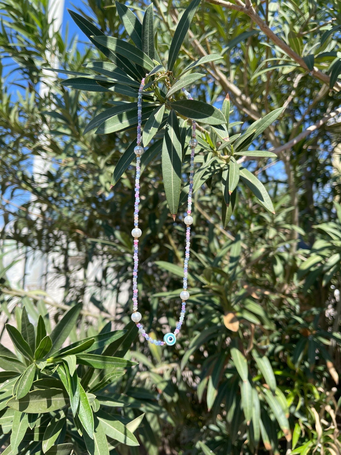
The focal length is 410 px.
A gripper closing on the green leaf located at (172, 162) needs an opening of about 13 millimetres.
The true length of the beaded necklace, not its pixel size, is 214 millimetres.
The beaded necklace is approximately 45 millimetres in width.
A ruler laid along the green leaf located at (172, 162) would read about 75 millimetres.
